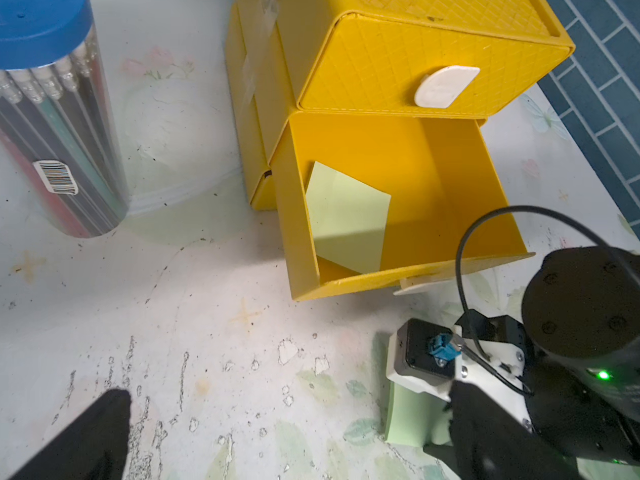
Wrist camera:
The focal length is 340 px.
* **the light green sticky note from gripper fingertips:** 207 millimetres
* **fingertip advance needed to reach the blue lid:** 93 millimetres
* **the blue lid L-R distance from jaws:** Left by 114 millimetres
